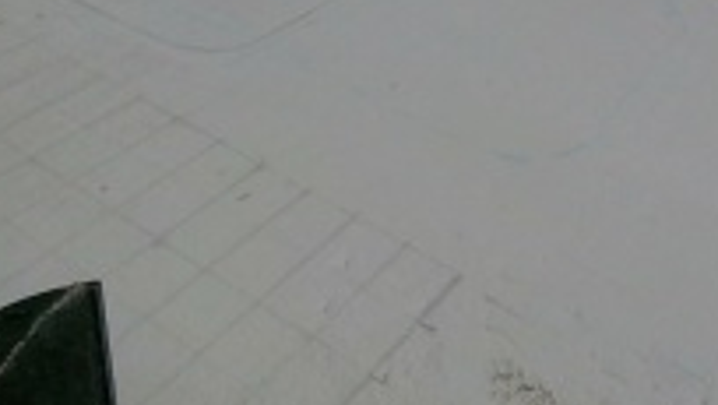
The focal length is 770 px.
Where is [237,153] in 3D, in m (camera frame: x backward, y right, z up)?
(-0.264, -0.041, 0.016)

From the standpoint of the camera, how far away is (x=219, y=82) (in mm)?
296

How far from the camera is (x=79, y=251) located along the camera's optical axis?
22.2cm

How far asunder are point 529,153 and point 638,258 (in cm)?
5.9

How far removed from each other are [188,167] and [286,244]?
0.05 metres

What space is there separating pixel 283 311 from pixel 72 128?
0.11 meters

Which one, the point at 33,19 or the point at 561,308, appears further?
the point at 33,19

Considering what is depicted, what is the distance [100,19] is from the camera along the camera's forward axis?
1.060 feet

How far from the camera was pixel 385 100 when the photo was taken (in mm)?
297

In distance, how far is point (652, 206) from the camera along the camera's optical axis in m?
0.26

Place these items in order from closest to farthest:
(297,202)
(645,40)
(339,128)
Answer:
(297,202), (339,128), (645,40)

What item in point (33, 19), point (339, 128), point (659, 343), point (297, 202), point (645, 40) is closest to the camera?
point (659, 343)

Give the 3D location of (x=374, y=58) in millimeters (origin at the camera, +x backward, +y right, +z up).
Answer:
(-319, 6, 58)

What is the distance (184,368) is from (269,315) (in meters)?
0.03

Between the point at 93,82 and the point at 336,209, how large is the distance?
10.9 cm

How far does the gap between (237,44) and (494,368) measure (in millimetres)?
178

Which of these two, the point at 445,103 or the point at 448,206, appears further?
the point at 445,103

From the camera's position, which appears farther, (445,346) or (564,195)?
(564,195)

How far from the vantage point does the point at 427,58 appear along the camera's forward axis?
32.3 centimetres

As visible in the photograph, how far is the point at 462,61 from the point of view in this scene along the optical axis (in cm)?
32.4

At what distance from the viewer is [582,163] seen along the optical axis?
27.9 cm

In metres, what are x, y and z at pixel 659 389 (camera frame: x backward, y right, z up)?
(-0.204, 0.082, -0.051)

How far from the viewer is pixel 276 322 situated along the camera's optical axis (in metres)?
0.21
